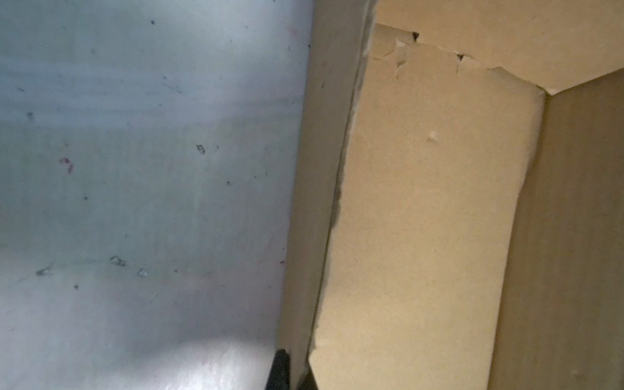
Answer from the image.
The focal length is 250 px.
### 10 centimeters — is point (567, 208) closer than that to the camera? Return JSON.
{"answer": false}

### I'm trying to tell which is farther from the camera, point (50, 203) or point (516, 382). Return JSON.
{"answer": "point (516, 382)"}

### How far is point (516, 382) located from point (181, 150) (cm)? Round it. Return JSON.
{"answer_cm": 22}

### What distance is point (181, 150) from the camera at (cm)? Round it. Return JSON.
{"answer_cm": 9}

